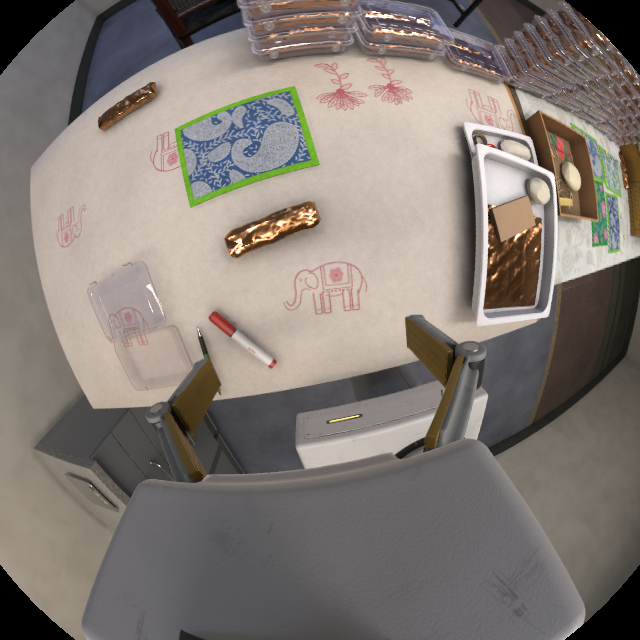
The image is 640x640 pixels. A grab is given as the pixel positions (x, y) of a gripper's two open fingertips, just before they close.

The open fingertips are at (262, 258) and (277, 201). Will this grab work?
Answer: Yes

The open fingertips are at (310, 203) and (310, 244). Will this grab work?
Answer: No

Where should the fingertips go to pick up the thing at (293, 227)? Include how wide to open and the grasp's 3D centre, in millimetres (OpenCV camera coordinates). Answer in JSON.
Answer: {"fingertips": [[265, 209], [280, 248]], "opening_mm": 63, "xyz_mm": [-69, -133, 333]}

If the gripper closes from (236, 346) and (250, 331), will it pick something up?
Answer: Yes

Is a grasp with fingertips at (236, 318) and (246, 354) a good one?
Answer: No

